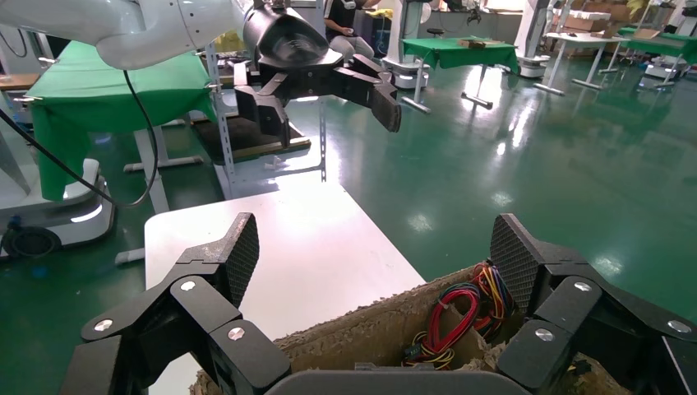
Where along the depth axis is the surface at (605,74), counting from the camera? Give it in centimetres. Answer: Roughly 602.8 cm.
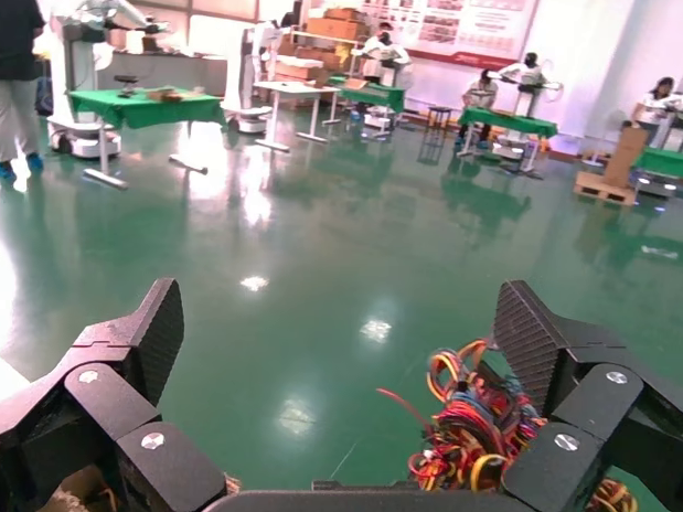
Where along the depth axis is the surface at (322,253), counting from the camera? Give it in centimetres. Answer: Roughly 337.3 cm.
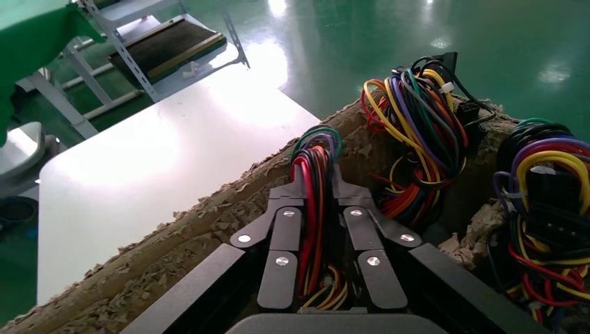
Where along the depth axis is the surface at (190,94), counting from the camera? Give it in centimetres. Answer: Roughly 83.3 cm.
